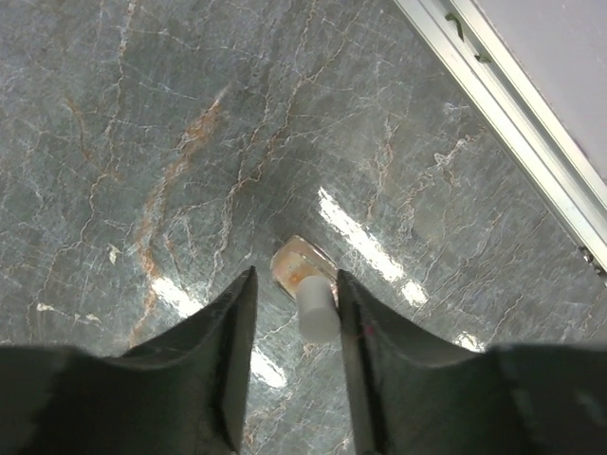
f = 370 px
1. Give the depth of the spot at pixel x=396, y=19 relative to the camera. Measure in millimetres.
177 millimeters.
2. What's the length of the vector from the spot at pixel x=212, y=137 to the spot at pixel x=421, y=140? Measure in millimetres.
105 millimeters.
3. depth of the spot at pixel x=421, y=140
Measure in millimetres.
190 millimeters.
4. i need the depth for the spot at pixel x=255, y=427
Measure in millimetres.
219 millimeters.
5. which is deeper the spot at pixel x=234, y=424 or the spot at pixel x=511, y=265
The spot at pixel x=511, y=265.
6. What depth does the camera see the spot at pixel x=200, y=263 at? Measure in millimetres.
195 millimeters.
7. From the camera, how far is the spot at pixel x=212, y=137? Measure in millimetres.
182 millimeters.
